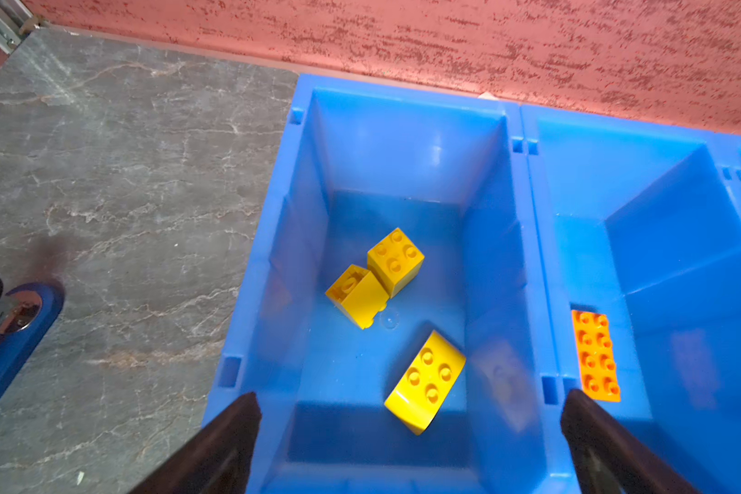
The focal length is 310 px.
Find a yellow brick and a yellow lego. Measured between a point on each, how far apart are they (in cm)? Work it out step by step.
Yellow brick: pixel (357, 294), depth: about 23.1 cm
Yellow lego: pixel (418, 395), depth: about 21.5 cm
Offset across the image: about 7.8 cm
Depth offset = 23.1 - 21.5 = 1.6 cm
Distance = sqrt(offset across the image^2 + depth offset^2) = sqrt(7.8^2 + 1.6^2) = 8.0 cm
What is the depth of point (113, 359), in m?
0.222
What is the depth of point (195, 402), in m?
0.217
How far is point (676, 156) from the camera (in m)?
0.237
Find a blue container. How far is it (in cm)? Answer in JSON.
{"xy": [714, 338], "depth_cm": 20.8}
